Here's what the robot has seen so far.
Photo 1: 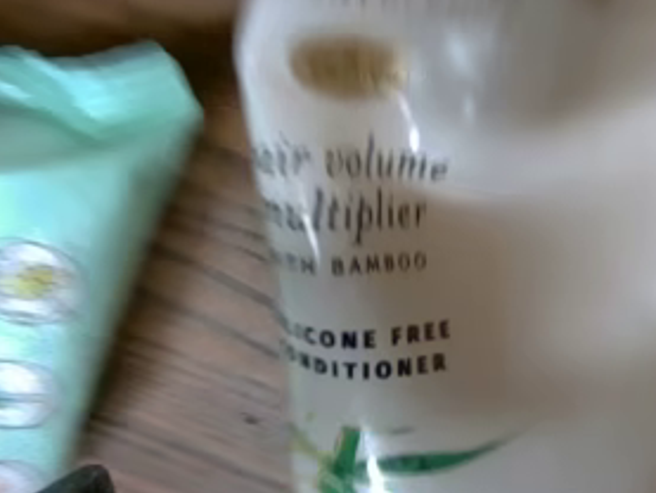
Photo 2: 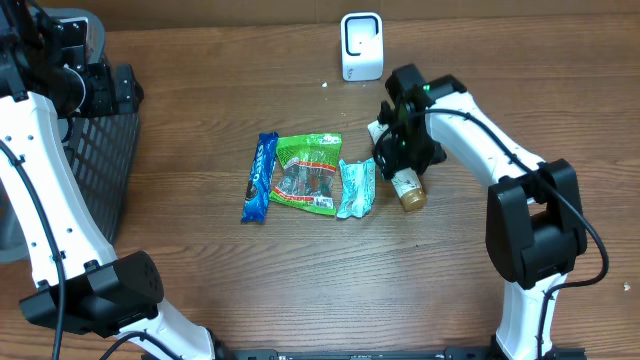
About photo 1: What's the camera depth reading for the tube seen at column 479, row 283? I'd estimate 110 mm.
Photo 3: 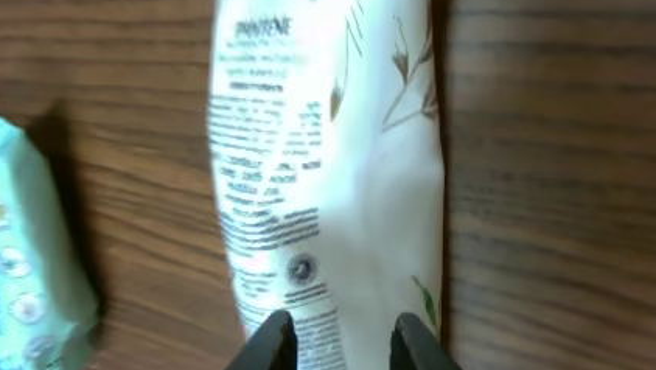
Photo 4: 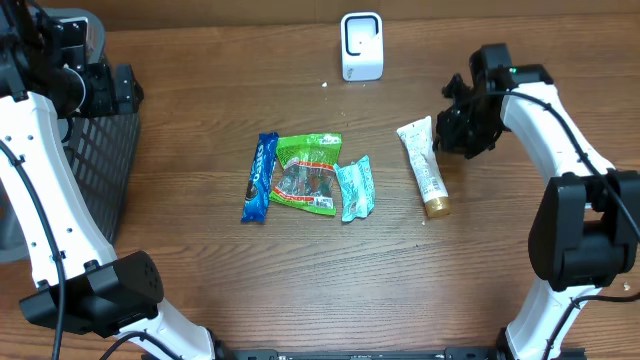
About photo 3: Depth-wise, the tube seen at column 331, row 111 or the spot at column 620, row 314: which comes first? The tube seen at column 331, row 111 is the nearer one.
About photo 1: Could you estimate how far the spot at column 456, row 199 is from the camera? The depth is 105 mm.
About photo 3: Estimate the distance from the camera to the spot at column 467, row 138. 144 mm from the camera.
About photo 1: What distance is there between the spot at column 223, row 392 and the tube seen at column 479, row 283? 59 mm
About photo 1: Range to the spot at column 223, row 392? It's 147 mm away.
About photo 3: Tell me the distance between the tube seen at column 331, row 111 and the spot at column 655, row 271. Approximately 103 mm.
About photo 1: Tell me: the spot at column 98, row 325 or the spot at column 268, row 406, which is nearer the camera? The spot at column 98, row 325 is nearer the lens.
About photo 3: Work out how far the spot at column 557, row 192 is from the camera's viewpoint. It's roughly 141 mm from the lens.
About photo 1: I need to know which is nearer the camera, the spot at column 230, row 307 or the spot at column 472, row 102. Going with the spot at column 472, row 102.
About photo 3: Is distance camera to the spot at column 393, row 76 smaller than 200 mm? yes
